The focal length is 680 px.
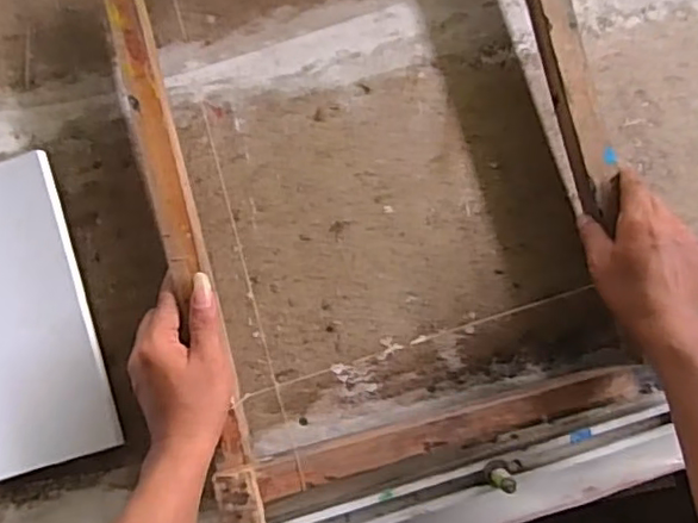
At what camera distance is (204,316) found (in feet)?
1.848

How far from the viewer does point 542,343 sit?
62.6 centimetres

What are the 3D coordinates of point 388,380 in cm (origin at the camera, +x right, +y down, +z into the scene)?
(3.7, 10.9, 62.7)

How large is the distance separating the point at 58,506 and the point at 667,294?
1.785ft

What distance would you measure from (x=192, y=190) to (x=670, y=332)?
1.407ft

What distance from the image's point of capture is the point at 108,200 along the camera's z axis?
64.2 cm

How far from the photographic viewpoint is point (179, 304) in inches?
22.69

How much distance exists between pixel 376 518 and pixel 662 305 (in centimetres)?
30.1

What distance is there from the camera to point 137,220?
0.644m

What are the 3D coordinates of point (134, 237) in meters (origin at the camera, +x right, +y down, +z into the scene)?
(-0.198, -0.023, 0.641)

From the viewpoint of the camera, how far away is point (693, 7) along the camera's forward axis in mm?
644

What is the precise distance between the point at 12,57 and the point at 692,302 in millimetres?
638

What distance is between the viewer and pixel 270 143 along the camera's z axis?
2.121 ft

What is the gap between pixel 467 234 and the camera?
63.5cm

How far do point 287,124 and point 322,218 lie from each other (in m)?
0.096

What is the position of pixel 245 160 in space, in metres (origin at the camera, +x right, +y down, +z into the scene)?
(-0.096, -0.096, 0.644)

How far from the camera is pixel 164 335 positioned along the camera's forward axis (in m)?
0.559

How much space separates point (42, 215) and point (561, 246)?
1.545 ft
